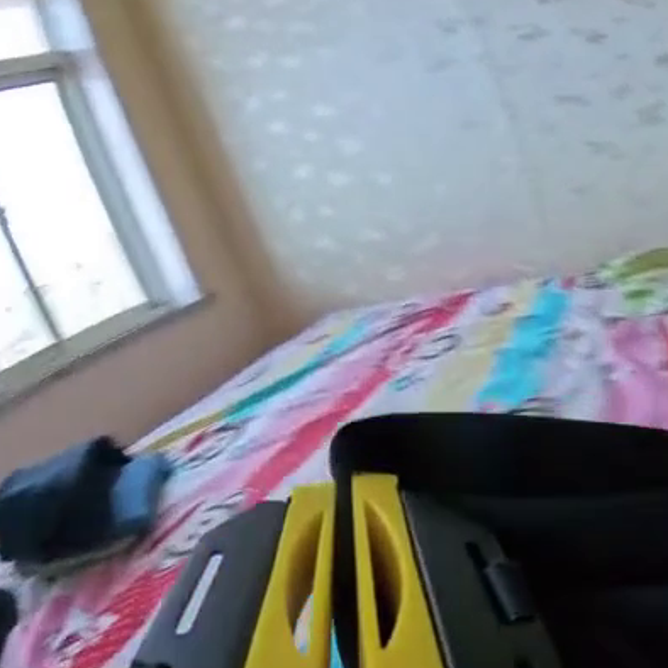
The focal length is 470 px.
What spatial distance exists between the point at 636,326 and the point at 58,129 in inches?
91.90

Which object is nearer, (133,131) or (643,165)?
(643,165)

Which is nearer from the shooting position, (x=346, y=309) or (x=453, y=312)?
(x=453, y=312)

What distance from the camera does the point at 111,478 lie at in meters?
0.79

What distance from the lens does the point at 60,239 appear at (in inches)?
74.42

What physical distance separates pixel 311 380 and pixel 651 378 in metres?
0.80

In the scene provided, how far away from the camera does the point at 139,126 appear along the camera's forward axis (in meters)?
2.03

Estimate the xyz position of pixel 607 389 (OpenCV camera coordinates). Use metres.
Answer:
(0.430, 0.063, 0.682)

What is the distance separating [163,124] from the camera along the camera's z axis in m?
2.13

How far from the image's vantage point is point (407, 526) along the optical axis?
9.3 centimetres

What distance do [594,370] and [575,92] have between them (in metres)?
1.00

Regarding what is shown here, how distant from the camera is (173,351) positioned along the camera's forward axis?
189.5cm

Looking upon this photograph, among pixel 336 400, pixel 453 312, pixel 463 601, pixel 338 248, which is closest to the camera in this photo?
pixel 463 601

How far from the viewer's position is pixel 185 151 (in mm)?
2185

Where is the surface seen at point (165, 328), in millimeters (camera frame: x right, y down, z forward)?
(-682, -47, 1904)

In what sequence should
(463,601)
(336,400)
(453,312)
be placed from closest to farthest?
(463,601)
(336,400)
(453,312)

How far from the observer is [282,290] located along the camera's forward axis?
7.131 ft

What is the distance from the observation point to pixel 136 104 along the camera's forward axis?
204.0 cm

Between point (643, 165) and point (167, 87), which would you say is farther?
point (167, 87)

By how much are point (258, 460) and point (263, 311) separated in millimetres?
1500

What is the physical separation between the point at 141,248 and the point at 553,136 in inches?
67.34

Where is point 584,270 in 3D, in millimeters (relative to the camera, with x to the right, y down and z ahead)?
(777, -241, 1422)

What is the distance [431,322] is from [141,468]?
2.894 feet
